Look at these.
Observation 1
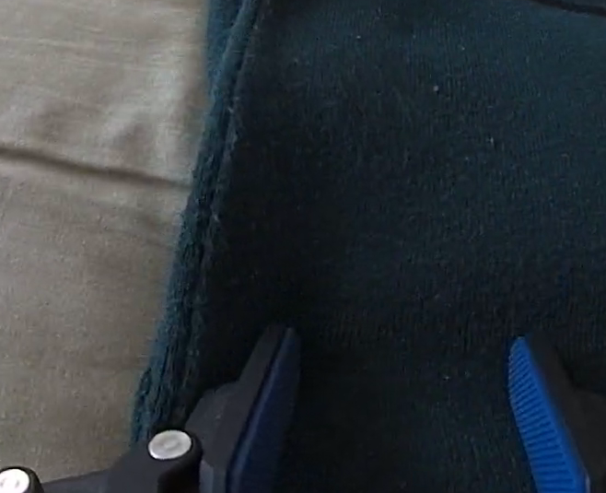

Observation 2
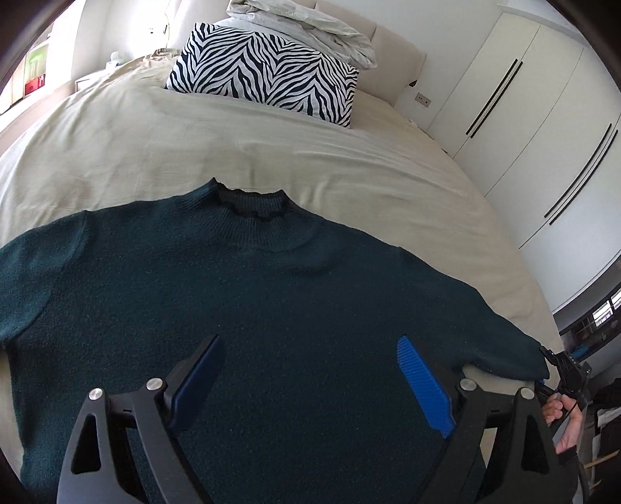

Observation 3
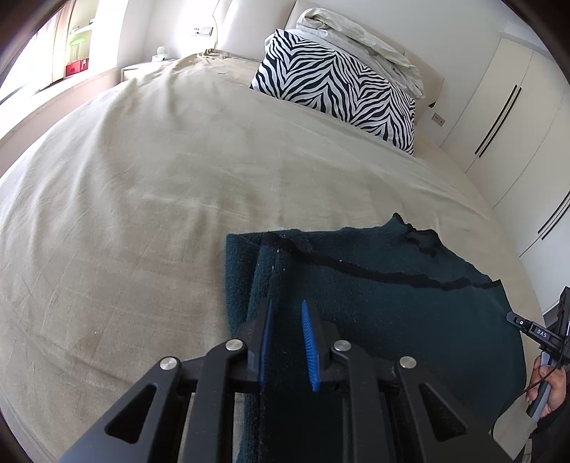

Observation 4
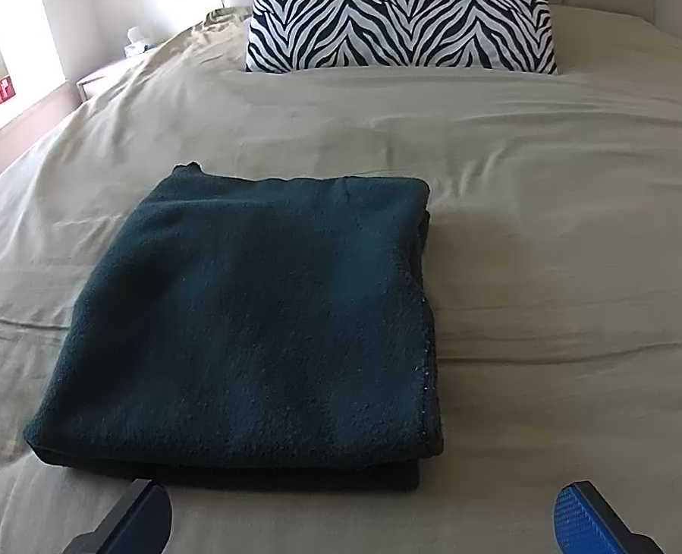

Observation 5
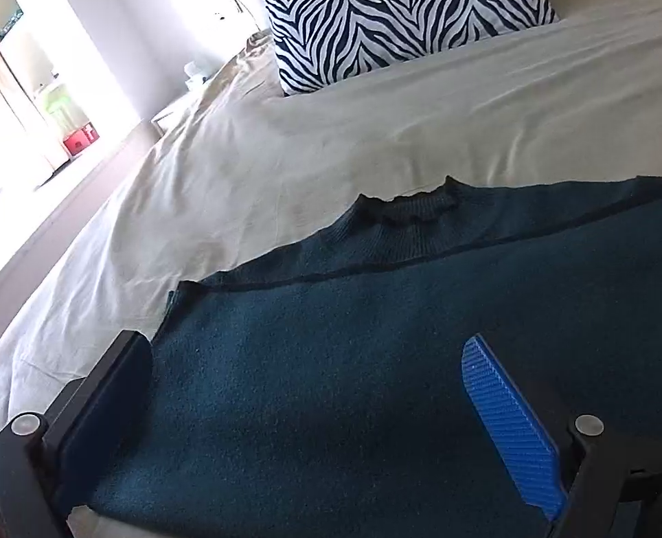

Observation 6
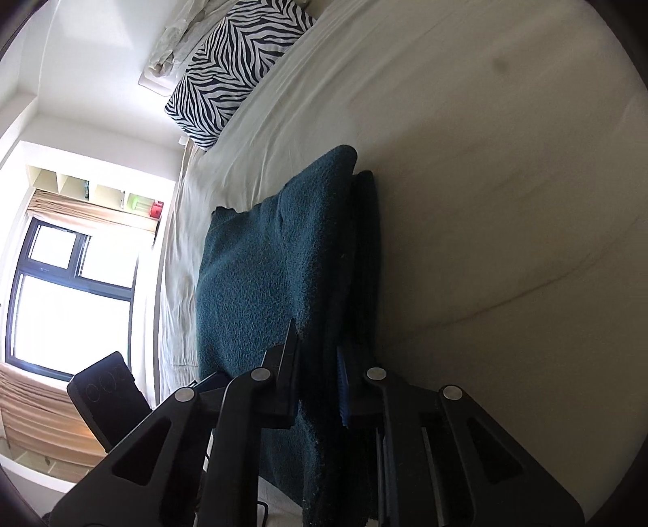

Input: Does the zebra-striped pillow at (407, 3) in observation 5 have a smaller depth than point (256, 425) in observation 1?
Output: No.
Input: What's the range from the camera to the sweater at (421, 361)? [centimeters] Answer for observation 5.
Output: Approximately 26.8 cm.
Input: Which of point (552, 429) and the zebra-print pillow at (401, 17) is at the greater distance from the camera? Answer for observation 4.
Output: The zebra-print pillow at (401, 17).
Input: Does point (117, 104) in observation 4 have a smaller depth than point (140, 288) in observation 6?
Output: Yes.
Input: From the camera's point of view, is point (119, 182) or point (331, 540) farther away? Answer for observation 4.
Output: Point (119, 182).
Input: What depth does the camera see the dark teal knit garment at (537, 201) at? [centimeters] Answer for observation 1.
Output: Approximately 14.0 cm.
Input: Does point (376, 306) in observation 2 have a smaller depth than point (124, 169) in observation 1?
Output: No.
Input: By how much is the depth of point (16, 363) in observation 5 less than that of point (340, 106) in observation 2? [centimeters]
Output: 10.8 cm.
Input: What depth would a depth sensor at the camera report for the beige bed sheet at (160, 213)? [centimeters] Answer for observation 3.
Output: Approximately 16.3 cm.
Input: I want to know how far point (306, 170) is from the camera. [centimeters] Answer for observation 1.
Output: Approximately 13.8 cm.
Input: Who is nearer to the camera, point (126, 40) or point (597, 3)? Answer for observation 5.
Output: Point (597, 3).
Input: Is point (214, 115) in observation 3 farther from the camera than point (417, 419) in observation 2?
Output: Yes.
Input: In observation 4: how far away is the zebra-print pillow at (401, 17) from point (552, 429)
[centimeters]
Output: Approximately 80.3 cm.
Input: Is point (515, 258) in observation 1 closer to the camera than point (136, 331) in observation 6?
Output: Yes.
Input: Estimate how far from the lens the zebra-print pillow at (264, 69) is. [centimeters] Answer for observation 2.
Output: Approximately 49.6 cm.
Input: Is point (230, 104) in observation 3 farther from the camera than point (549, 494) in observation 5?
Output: Yes.
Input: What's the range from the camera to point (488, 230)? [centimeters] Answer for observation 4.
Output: Approximately 36.2 cm.
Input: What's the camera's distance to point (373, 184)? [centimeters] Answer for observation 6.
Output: Approximately 16.7 cm.
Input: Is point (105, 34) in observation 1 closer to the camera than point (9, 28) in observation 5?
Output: Yes.
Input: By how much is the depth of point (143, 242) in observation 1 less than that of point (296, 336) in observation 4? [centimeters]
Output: 11.7 cm.
